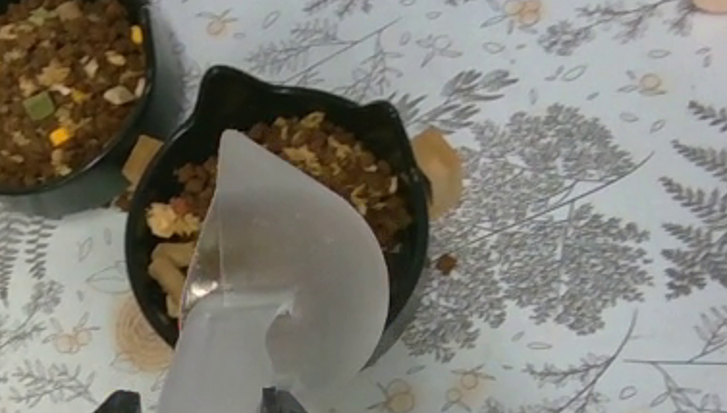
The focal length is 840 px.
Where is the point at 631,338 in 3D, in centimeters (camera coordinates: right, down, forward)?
(11.0, 5.6, 37.1)

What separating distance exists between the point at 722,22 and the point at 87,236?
0.311m

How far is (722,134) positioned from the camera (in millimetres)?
400

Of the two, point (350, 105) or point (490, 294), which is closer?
point (350, 105)

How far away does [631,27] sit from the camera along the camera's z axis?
422 millimetres

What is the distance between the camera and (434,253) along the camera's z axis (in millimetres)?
392

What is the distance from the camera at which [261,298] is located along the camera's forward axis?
18.1 centimetres

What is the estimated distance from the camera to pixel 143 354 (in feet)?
1.269

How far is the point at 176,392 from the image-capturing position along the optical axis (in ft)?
0.477

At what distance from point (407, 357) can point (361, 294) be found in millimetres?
180

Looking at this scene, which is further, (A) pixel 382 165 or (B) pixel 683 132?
(B) pixel 683 132

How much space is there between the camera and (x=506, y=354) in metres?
0.373

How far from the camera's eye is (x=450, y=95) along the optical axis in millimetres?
419

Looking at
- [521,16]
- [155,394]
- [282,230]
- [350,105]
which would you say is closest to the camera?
[282,230]

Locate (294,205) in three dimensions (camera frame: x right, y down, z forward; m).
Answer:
(-0.017, 0.000, 0.197)

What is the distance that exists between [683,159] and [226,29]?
226 millimetres

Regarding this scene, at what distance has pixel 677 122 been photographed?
403 millimetres

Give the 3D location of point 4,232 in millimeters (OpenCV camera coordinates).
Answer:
(-189, 12, 417)

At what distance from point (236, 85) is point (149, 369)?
139mm

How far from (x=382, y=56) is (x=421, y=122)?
41 millimetres

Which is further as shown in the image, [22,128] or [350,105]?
[22,128]

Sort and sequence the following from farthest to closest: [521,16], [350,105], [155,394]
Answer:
[521,16]
[155,394]
[350,105]

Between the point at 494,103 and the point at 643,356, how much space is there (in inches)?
5.20
